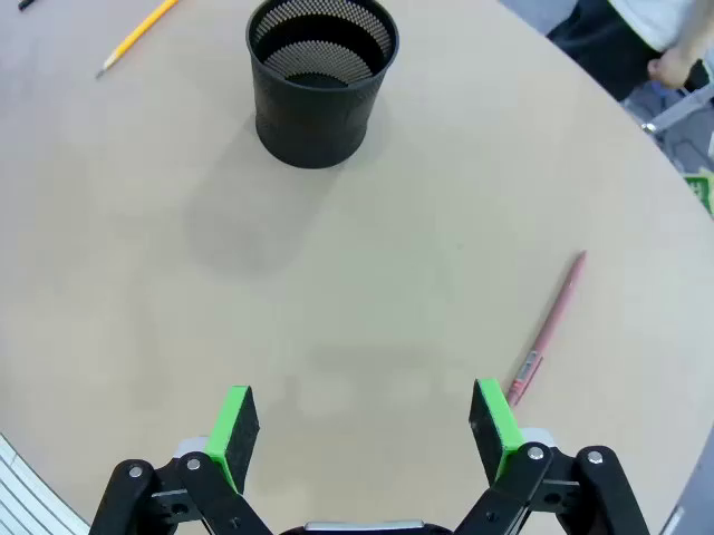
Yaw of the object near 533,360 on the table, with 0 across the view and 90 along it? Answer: about 57°
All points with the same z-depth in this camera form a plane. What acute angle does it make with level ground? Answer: about 13°
